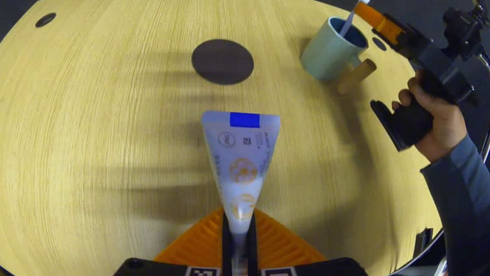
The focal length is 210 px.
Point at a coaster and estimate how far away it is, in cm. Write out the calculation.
Pixel: (222, 62)
Edges: (191, 56), (254, 67)
Apparent size = sqrt((254 - 191)^2 + (67 - 56)^2) = 64 px
Physical size ≈ 10.4 cm
Distance = focal length * physical size / apparent size = 210 * 10.4 / 64 = 34.1 cm
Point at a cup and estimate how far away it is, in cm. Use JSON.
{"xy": [330, 54], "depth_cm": 29.6}
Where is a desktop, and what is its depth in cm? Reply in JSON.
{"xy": [80, 143], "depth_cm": 21.8}
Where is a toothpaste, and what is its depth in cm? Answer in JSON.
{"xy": [240, 163], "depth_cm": 12.3}
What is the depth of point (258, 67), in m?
0.34
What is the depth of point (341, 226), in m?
0.24
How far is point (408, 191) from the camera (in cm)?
29.7
